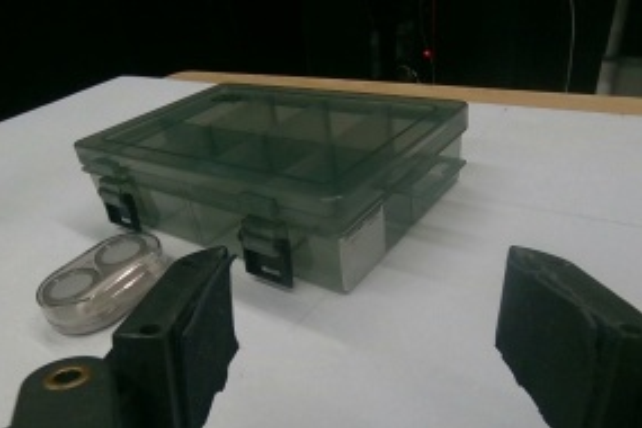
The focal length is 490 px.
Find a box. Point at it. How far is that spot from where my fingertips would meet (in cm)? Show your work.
Where the fingertips would meet: at (366, 298), depth: about 11.2 cm
Box: at (293, 174), depth: about 21.6 cm
Forward = object depth - fingertip depth = 21.6 - 11.2 = 10.4 cm
Right of the fingertips: about -2.4 cm
Down from the fingertips: about -4.9 cm
Distance = sqrt(forward^2 + right^2 + down^2) = sqrt(10.4^2 + (-2.4)^2 + (-4.9)^2) = 11.7 cm
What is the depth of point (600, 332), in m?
0.07
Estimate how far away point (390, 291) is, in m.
0.22
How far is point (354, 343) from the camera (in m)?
0.20
